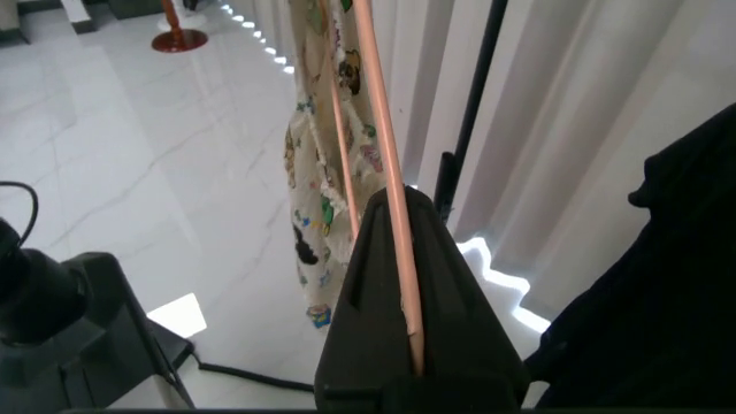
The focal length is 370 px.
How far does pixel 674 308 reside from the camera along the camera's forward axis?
43.0 cm

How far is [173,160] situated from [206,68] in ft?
2.795

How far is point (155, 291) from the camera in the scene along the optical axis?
4.280 ft

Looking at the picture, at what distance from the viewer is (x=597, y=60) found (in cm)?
85.1

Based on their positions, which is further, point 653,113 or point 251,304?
point 251,304

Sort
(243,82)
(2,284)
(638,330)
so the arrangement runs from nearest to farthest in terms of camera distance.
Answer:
(2,284) → (638,330) → (243,82)

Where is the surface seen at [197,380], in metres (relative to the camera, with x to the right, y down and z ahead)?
(-0.514, 0.520, 1.107)

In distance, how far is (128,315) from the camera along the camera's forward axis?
0.427 m

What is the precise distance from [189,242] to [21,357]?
1.126 metres

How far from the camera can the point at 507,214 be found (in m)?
1.276

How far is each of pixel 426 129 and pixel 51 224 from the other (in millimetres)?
1563

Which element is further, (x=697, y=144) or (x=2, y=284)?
(x=697, y=144)

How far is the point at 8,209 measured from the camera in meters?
1.486

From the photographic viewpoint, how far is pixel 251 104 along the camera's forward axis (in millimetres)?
2070

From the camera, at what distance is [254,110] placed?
6.661 ft

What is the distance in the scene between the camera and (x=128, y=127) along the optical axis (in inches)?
76.50

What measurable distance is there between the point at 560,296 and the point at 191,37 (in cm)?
275.3

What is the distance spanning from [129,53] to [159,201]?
4.950 ft

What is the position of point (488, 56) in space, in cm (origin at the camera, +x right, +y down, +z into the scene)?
(18.4, -23.0, 56.8)

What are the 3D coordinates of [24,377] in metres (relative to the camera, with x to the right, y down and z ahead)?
(-0.358, 0.178, 0.381)

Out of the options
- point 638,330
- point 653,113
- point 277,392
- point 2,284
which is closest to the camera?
point 2,284

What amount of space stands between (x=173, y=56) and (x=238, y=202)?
146.4 cm

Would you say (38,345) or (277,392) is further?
(277,392)
